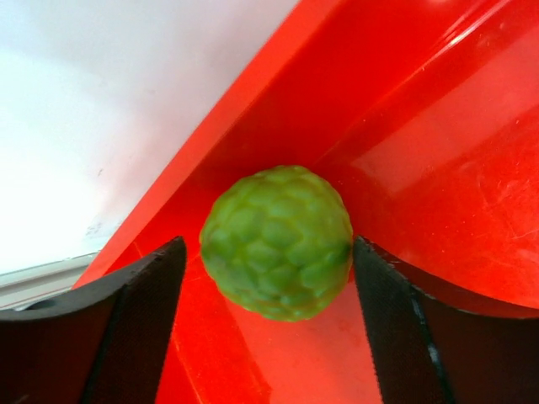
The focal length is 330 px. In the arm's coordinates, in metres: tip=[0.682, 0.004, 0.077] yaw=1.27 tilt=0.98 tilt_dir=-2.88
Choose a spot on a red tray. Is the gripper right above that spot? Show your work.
Red tray: pixel (438, 126)
Spot straight below the gripper: (265, 239)
Gap right in the picture ≈ 0.059 m
Gap up in the picture ≈ 0.050 m
Picture right, in the arm's axes = (cos(yaw), sin(yaw)) = (cos(1.27), sin(1.27)) = (0.296, 0.955)
Picture up, in the arm's axes = (-sin(yaw), cos(yaw)) = (-0.955, 0.296)
Move = gap right × picture right + gap up × picture up = 0.059 × (0.296, 0.955) + 0.050 × (-0.955, 0.296) = (-0.030, 0.071) m
Target = tip + move = (0.682, 0.004) + (-0.030, 0.071) = (0.652, 0.075) m
Distance to move = √((-0.030)² + 0.071²) = 0.077 m
Lined up (within 0.02 m)? 0.077 ≥ 0.02, so no
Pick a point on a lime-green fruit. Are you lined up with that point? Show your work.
Lime-green fruit: pixel (276, 242)
Spot straight below the gripper: (265, 239)
Gap right in the picture ≈ 0.016 m
Gap up in the picture ≈ 0.003 m
Picture right, in the arm's axes = (cos(yaw), sin(yaw)) = (cos(1.27), sin(1.27)) = (0.296, 0.955)
Picture up, in the arm's axes = (-sin(yaw), cos(yaw)) = (-0.955, 0.296)
Move = gap right × picture right + gap up × picture up = 0.016 × (0.296, 0.955) + 0.003 × (-0.955, 0.296) = (0.002, 0.016) m
Target = tip + move = (0.682, 0.004) + (0.002, 0.016) = (0.684, 0.020) m
Distance to move = √(0.002² + 0.016²) = 0.016 m
Lined up (within 0.02 m)? 0.016 < 0.02, so yes
